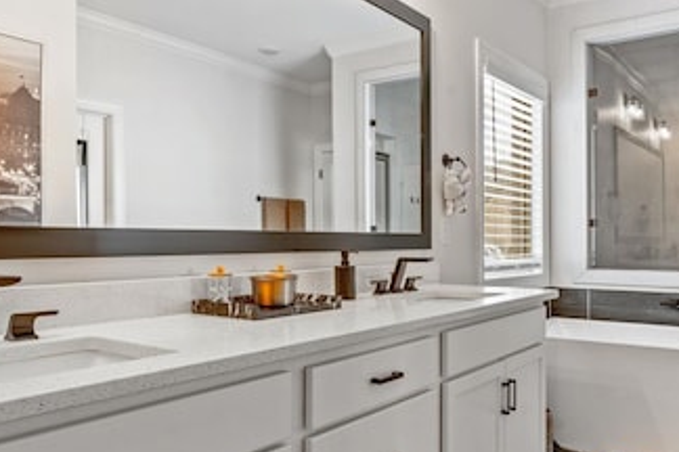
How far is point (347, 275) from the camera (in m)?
2.346
